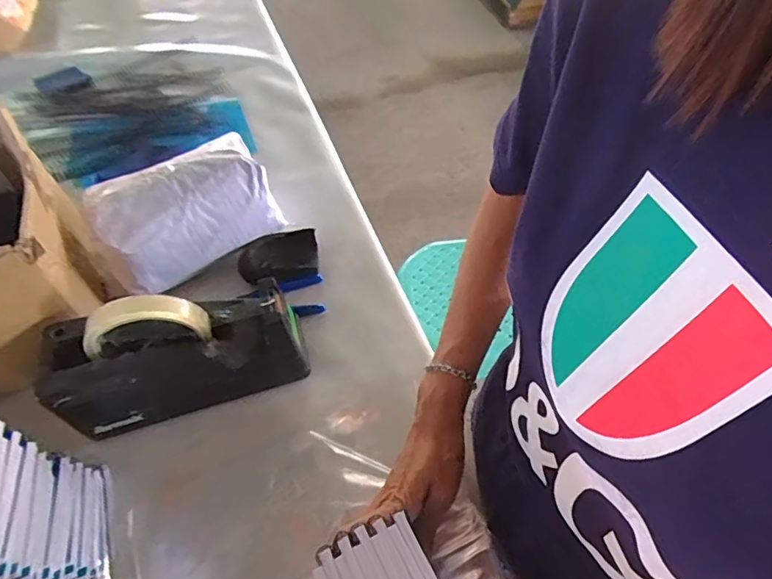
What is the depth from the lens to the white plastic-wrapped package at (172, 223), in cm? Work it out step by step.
Edges: (103, 251), (269, 183)
Actual size across the view ~ 20.2 cm
Size in the image = sqrt((269 - 103)**2 + (251 - 183)**2) = 179 px
Focal length ~ 520 px
Distance = focal length * actual size / size in the image = 520 * 20.2 / 179 = 58.7 cm
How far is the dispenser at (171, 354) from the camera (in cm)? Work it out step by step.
Edges: (34, 394), (303, 338)
Actual size across the view ~ 25.2 cm
Size in the image = sqrt((303 - 34)**2 + (394 - 338)**2) = 275 px
Distance = focal length * actual size / size in the image = 520 * 25.2 / 275 = 47.7 cm
